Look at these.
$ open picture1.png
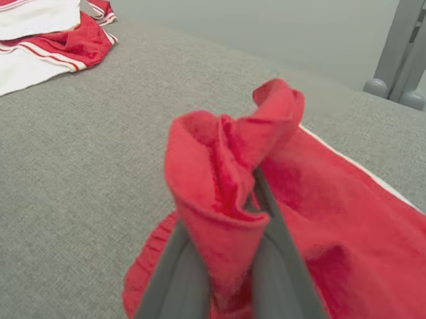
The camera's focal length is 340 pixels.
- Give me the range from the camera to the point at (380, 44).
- It's 56.4 cm away.
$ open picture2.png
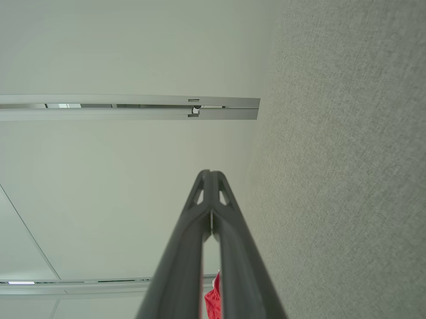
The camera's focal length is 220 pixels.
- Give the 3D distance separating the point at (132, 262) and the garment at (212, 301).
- Best guess: 61.7 cm.
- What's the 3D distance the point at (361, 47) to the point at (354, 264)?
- About 16.4 cm apart.
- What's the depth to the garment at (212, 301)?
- Approximately 58.9 cm.
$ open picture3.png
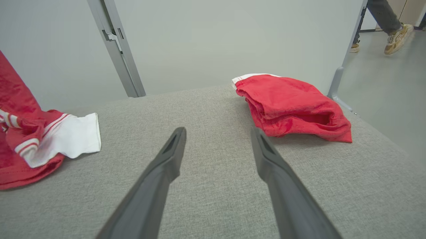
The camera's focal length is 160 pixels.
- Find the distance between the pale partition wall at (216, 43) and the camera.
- 64.2 cm, roughly.
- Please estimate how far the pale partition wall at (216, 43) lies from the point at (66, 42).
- Somewhere around 53.2 cm.
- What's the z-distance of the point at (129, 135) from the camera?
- About 26.9 cm.
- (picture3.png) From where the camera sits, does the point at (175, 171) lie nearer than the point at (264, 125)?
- Yes
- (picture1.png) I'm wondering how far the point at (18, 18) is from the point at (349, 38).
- roughly 51.9 cm
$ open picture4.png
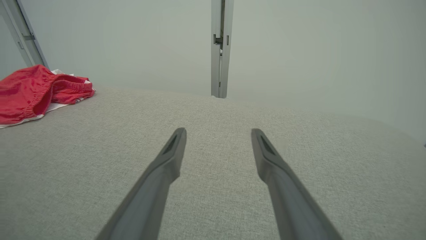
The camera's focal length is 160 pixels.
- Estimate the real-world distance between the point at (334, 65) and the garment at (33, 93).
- They're about 90.9 cm apart.
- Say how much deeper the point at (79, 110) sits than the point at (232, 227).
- Close to 19.7 cm.
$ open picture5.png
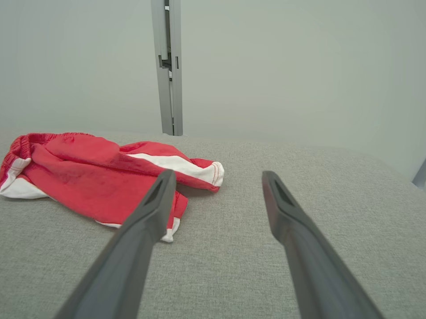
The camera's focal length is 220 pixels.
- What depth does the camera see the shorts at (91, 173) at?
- The shorts at (91, 173) sits about 25.7 cm away.
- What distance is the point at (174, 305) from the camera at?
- Maybe 18.6 cm.
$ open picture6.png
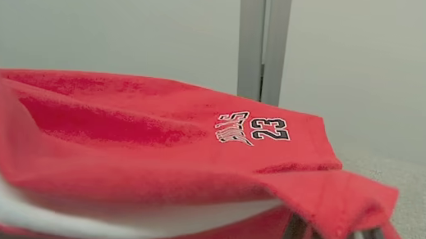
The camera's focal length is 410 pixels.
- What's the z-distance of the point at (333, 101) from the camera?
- I'd say 65.5 cm.
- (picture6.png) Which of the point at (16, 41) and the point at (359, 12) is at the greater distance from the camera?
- The more distant is the point at (16, 41).
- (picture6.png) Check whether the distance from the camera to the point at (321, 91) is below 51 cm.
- No
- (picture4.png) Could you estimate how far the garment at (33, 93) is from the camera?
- Looks like 35.6 cm.
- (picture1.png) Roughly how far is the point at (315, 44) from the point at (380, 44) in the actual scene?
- Somewhere around 11.7 cm.
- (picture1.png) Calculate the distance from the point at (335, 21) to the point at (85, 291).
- roughly 58.3 cm
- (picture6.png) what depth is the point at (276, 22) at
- Around 63.9 cm.
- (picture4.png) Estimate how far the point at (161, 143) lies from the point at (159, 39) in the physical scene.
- Around 59.0 cm, point to point.
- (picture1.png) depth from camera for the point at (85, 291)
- 19.3 cm from the camera.
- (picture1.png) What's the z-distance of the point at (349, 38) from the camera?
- 58.6 cm from the camera.
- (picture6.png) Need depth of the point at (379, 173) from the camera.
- 34.1 cm.
